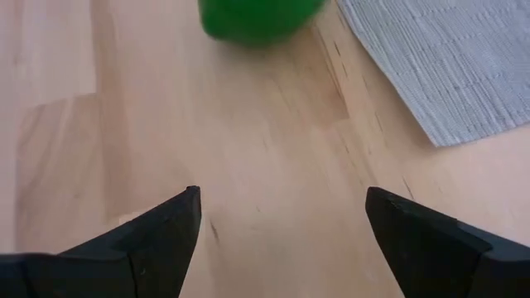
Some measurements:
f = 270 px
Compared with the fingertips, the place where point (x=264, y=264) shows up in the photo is lower.
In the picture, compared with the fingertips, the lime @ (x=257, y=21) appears higher.
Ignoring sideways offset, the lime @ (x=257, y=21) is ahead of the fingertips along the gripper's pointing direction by 0.06 meters.
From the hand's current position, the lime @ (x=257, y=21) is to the left.
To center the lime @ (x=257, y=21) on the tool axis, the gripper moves 0.01 meters to the left and 0.07 meters up.
